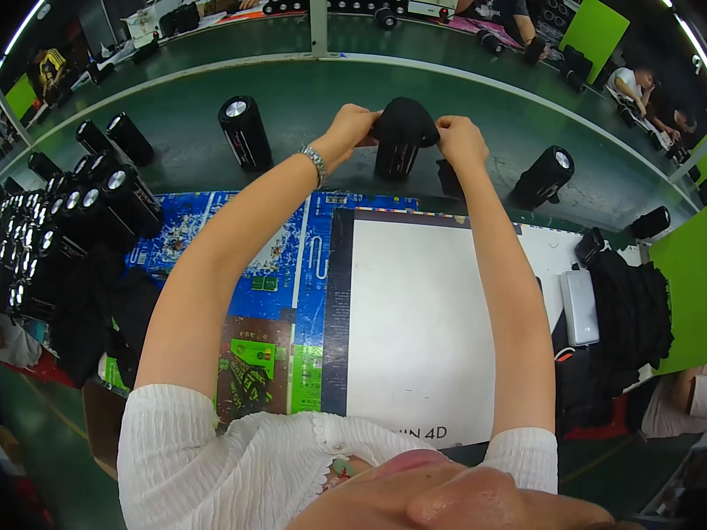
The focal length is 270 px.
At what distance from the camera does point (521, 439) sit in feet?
0.556

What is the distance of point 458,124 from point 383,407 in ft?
1.277

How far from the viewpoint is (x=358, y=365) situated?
0.340 meters

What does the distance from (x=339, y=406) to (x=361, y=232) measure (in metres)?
0.252

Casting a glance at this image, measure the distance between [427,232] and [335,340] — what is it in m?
0.218

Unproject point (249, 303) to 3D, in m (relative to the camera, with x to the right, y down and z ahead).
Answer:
(-0.147, 0.055, 0.364)

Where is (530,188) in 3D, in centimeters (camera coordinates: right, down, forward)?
(33.5, -14.3, 42.2)

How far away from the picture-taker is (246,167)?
0.440 m

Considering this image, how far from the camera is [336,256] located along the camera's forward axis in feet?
1.296

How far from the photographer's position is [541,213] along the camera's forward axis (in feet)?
1.462

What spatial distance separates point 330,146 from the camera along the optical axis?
0.316 meters

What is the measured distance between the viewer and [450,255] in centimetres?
40.4

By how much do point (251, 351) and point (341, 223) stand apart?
231 mm

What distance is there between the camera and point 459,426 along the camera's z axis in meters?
0.310

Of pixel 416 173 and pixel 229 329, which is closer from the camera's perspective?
pixel 229 329

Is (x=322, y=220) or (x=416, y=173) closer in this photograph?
(x=322, y=220)

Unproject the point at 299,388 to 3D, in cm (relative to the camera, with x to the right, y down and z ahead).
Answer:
(-7.2, 16.3, 32.7)

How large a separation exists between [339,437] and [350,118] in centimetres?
39.5

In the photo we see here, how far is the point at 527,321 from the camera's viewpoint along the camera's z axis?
245 millimetres

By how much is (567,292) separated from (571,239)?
0.138 meters

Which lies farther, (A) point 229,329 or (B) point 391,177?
(B) point 391,177
